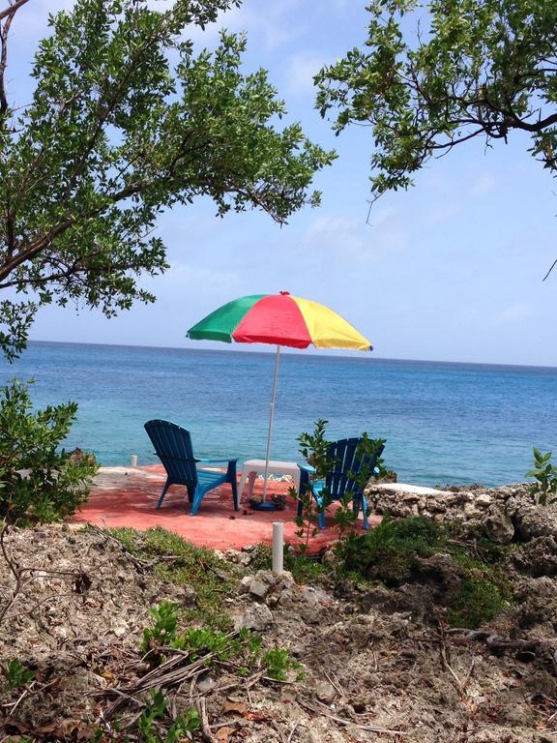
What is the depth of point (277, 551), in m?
5.45
